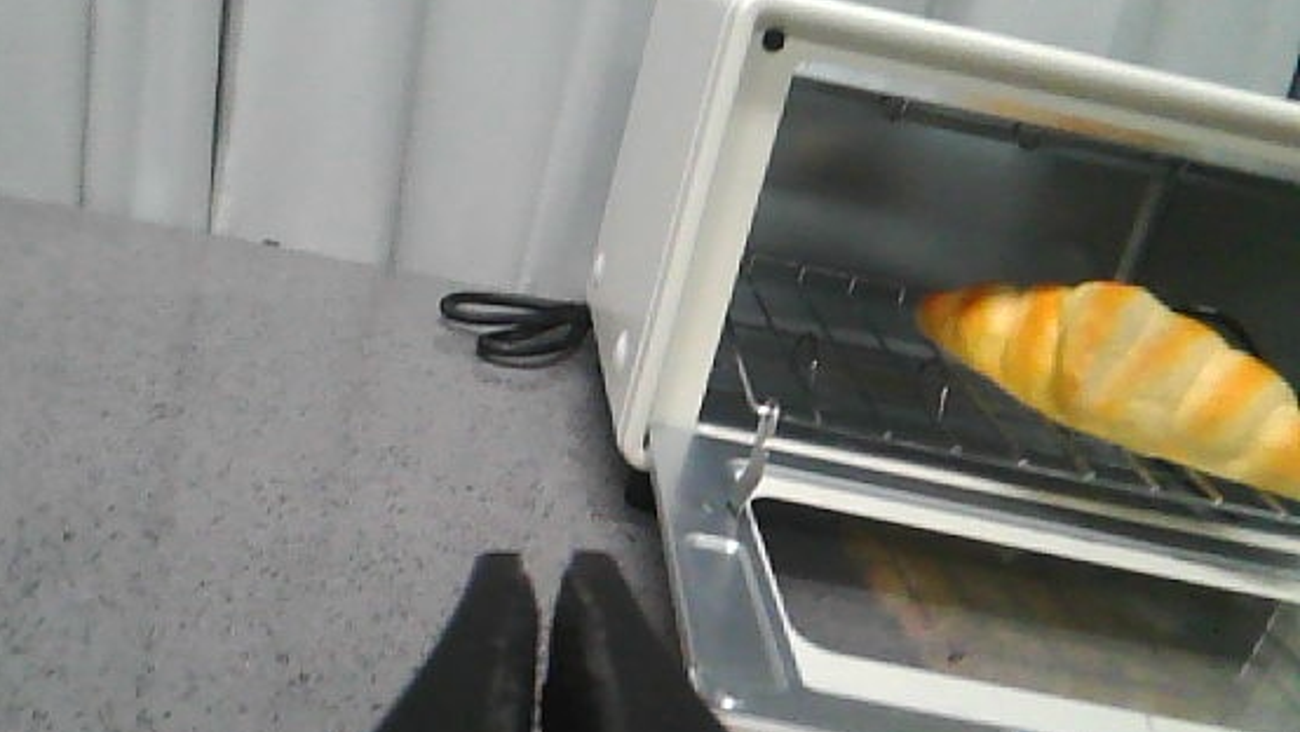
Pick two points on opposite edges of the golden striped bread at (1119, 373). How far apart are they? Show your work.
Physical size ~ 5.5 cm
Endpoints: (1096, 434), (1150, 294)
Size in pixels = sqrt((1150 - 1096)**2 + (434 - 294)**2) = 150 px
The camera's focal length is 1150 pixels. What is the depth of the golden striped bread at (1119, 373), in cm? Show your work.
Depth = focal length * physical size / size in pixels = 1150 * 5.5 / 150 = 42.2 cm
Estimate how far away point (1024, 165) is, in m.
0.604
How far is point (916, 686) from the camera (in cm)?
31.0
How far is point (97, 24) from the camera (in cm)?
63.3
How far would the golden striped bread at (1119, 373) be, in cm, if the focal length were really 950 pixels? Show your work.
Depth = focal length * physical size / size in pixels = 950 * 5.5 / 150 = 34.8 cm
